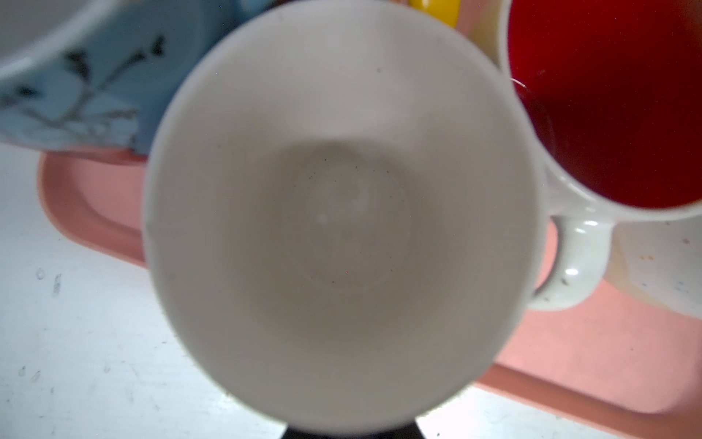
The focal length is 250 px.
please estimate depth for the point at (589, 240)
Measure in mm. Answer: Maybe 75 mm.
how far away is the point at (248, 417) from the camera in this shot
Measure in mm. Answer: Looks like 135 mm.
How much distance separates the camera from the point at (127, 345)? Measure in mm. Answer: Looks like 134 mm.
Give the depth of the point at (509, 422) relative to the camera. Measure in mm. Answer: Roughly 141 mm.
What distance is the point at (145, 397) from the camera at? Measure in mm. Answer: About 133 mm from the camera.
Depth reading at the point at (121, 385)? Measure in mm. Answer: Roughly 133 mm.
